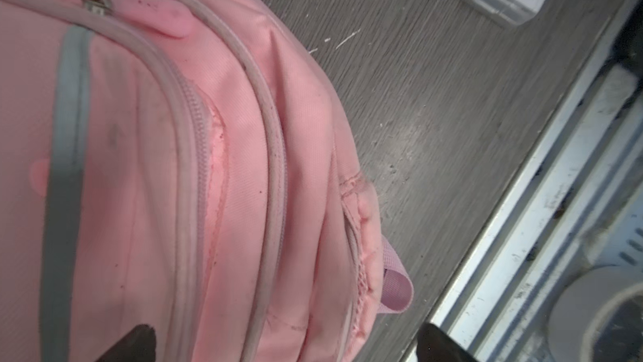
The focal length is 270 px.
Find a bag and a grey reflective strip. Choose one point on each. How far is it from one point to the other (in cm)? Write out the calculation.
Bag: at (126, 178), depth ≈ 10.4 cm
Grey reflective strip: at (72, 88), depth ≈ 10.2 cm
Difference across the image ≈ 3.7 cm
Depth difference = 10.4 - 10.2 = 0.2 cm
Total distance = √(difference across the image² + depth difference²) = √(3.7² + 0.2²) = 3.7 cm
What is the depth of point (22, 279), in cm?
11.0
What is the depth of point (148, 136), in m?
0.10
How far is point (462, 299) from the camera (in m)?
0.21
